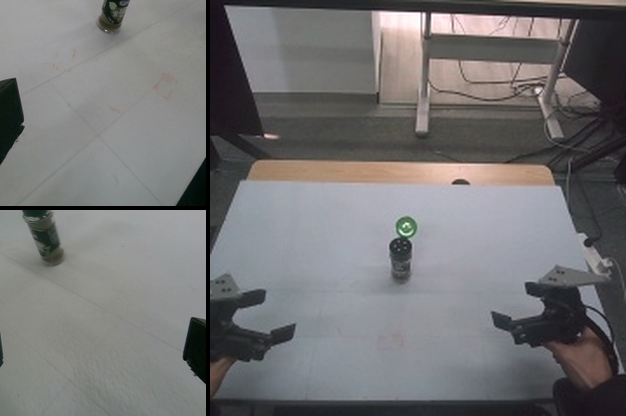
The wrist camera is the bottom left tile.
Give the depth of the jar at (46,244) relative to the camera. Approximately 10.2 inches.
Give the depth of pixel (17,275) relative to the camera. Approximately 11.2 inches.
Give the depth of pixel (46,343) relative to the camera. Approximately 8.5 inches.
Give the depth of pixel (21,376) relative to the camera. Approximately 7.6 inches.
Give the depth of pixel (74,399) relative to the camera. Approximately 7.1 inches.
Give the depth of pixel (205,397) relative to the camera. Approximately 7.1 inches.
